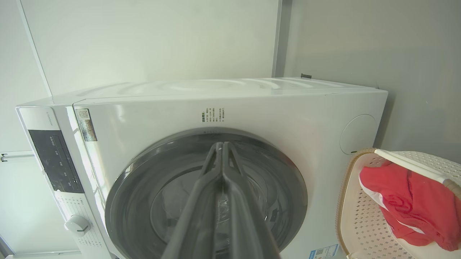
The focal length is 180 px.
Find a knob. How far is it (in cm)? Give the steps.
Location: (77, 226)
Edge pixels: (69, 218), (87, 232)
Size in the image = sqrt((87 - 69)^2 + (232 - 218)^2) = 23 px
Physical size: about 6.1 cm
Depth = focal length * physical size / size in the image = 180 * 6.1 / 23 = 47.7 cm
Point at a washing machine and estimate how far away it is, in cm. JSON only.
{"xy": [231, 104], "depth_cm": 38.9}
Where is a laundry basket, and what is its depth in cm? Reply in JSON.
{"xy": [347, 216], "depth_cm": 46.1}
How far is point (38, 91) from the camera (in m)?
0.810
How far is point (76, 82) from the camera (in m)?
0.837
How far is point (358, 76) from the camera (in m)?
0.541
